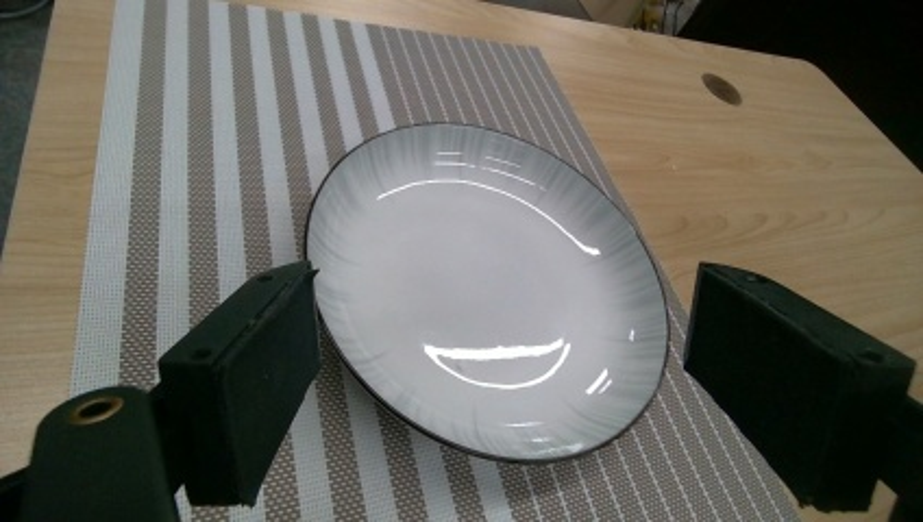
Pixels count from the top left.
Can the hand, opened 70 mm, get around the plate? No.
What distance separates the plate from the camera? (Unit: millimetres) 245 mm.
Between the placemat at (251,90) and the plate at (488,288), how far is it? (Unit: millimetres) 176 mm.
